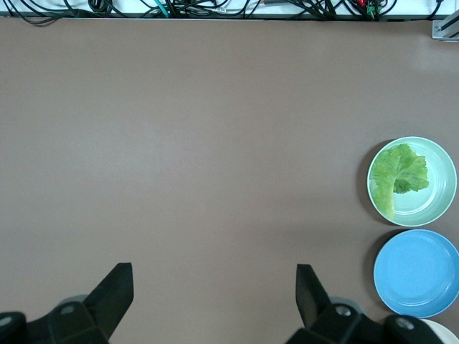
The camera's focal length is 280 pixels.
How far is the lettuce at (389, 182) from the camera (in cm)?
62.7
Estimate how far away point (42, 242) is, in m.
0.632
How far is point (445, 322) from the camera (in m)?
0.632
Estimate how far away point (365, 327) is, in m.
0.101
